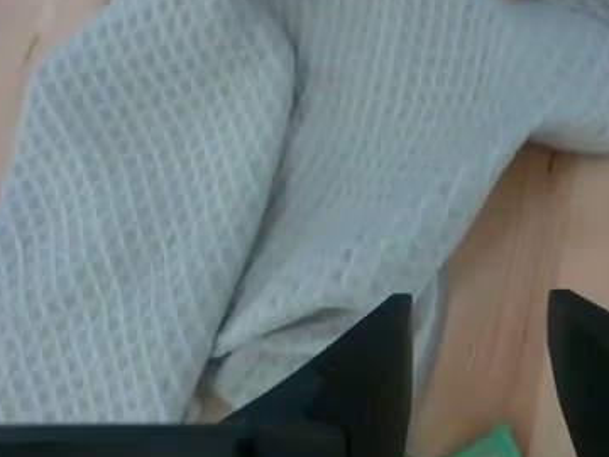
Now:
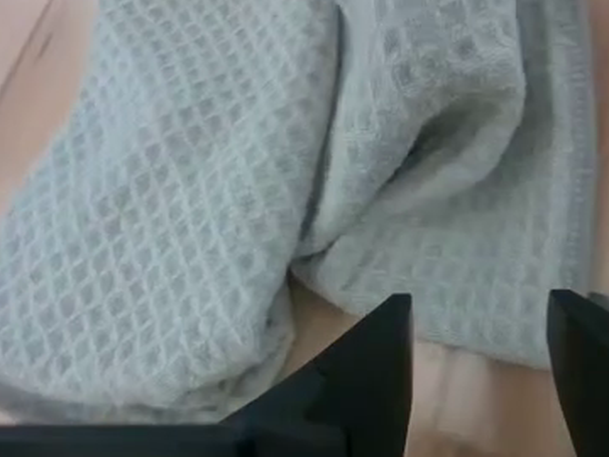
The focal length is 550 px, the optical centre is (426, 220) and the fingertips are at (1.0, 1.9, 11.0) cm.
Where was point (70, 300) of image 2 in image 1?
[22, 381]
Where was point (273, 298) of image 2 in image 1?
[193, 388]
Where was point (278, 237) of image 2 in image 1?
[203, 339]
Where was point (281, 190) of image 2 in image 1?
[211, 299]
